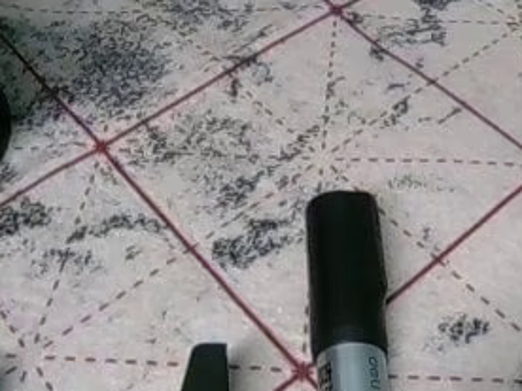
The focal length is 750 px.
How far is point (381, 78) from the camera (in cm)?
26.0
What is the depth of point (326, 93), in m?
0.254
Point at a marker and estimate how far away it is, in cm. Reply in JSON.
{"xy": [345, 263], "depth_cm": 18.8}
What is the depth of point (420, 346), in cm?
19.3
